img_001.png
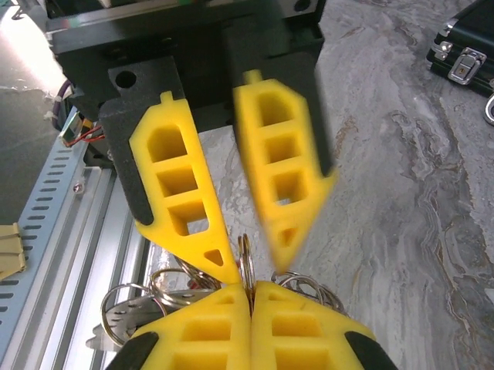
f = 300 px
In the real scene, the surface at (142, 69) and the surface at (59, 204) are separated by 275 mm, point to point.
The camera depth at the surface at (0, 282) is 264 mm.
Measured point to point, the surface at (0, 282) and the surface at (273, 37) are 313 mm apart.
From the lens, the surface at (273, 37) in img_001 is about 95 mm away.
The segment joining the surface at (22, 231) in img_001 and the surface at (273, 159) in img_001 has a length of 304 mm.
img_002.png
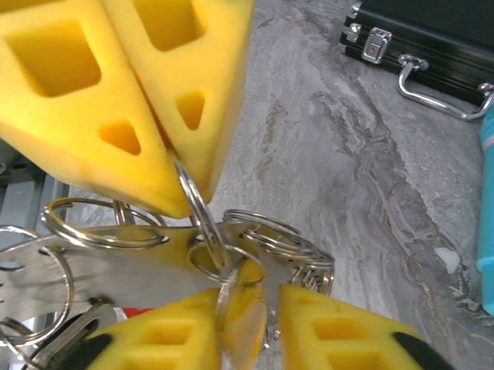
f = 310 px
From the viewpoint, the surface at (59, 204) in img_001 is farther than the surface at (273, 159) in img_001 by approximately 208 mm.
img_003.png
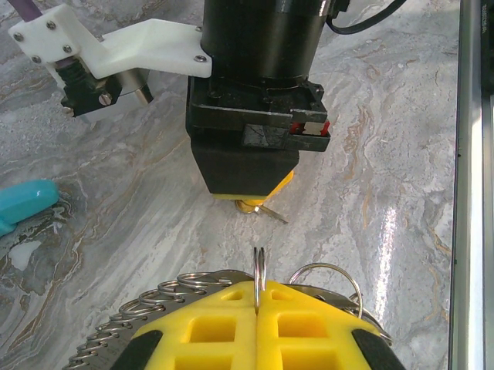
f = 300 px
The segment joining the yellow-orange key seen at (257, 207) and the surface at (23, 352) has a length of 176 mm.
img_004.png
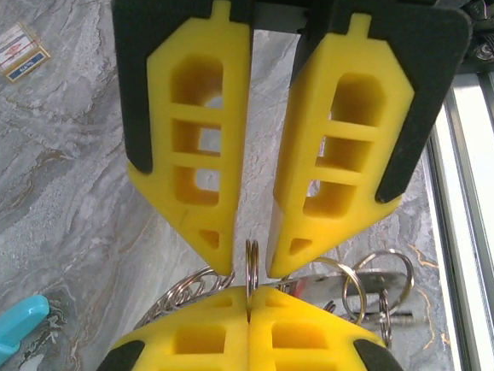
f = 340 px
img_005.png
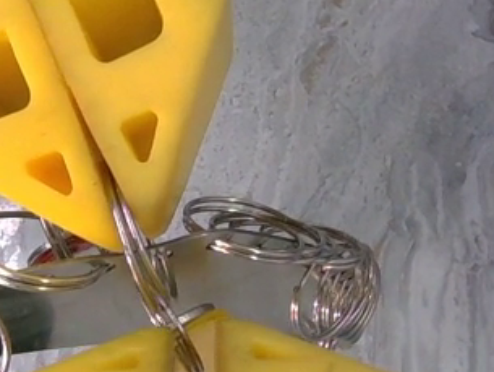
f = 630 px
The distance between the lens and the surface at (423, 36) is 315 mm.
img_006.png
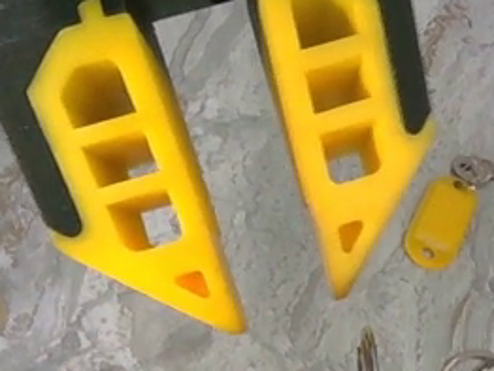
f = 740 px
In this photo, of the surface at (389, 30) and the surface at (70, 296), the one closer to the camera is the surface at (389, 30).
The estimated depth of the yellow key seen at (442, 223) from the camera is 296 mm.
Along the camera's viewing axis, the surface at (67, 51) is 126 mm out.
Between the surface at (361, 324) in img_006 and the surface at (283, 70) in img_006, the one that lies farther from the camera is the surface at (361, 324) in img_006.
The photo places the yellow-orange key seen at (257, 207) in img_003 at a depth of 227 mm.
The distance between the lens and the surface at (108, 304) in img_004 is 260 mm.
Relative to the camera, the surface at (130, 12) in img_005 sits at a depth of 83 mm.
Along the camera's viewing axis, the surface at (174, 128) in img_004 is 71 mm out.
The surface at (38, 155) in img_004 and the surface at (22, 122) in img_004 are 63 mm apart.
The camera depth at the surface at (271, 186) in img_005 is 282 mm.
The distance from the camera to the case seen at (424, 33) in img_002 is 348 mm.
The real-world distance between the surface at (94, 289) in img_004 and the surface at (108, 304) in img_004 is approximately 20 mm.
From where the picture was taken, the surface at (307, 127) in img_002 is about 328 mm away.
